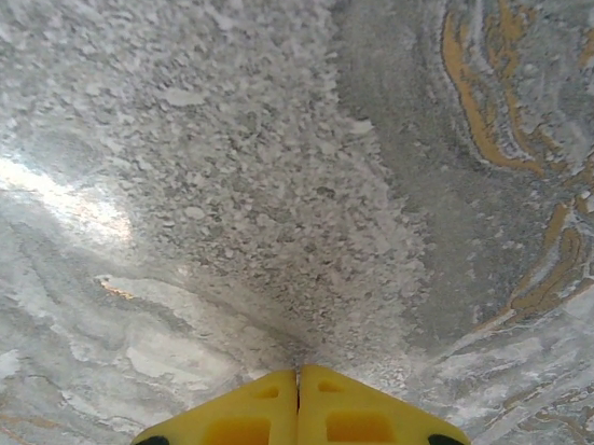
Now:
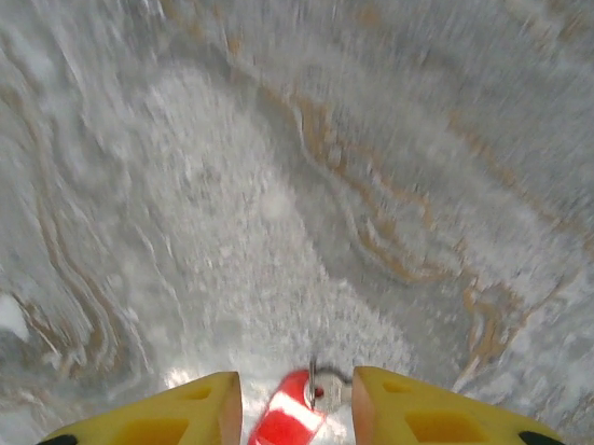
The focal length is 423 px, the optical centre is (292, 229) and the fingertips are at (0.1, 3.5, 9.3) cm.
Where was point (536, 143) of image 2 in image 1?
out of view
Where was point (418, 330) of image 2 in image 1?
[453, 251]
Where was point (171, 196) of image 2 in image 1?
out of view
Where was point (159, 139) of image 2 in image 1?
out of view
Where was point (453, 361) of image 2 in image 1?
[476, 309]
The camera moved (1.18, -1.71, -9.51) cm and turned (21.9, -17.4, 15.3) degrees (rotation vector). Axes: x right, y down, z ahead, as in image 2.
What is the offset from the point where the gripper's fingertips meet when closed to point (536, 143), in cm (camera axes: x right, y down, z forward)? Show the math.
Same point in image 1: out of view, so can't triangulate
Estimated depth ≈ 14.7 cm
Right of the camera = (x - centre x) · depth / focal length = (536 - 292) · 14.7 / 423 = 8.5 cm
Down from the camera = (y - centre y) · depth / focal length = (143 - 229) · 14.7 / 423 = -3.0 cm
Offset = (right, down, depth) - fingertips = (8.5, -3.0, 14.7) - (0.1, 3.5, 9.3) = (8.4, -6.5, 5.4) cm
Between the fingers? no
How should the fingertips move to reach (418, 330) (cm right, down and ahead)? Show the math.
Same point in image 1: (453, 251)
Lens distortion: small
Corrected for the turn = (453, 251) rotated by (-21.9, 17.4, -15.3) degrees = (675, 367)
Shift in x = 675 - 418 = 257 px
Pixels from centre = 675 - 292 = 383 px
Depth = (focal length · move right - pixels from centre · move ahead) / shift = (423 · 1.18 - 383 · (-9.51)) / 257 = (499.14 - (-3642.33)) / 257 = 4141.47 / 257 = 16.1 cm
Right of the camera = (x - centre x) · depth / focal length = (418 - 292) · 16.1 / 423 = 4.8 cm
Down from the camera = (y - centre y) · depth / focal length = (330 - 229) · 16.1 / 423 = 3.8 cm
Offset = (right, down, depth) - fingertips = (4.8, 3.8, 16.1) - (0.1, 3.5, 9.3) = (4.7, 0.3, 6.8) cm
Between the fingers? no
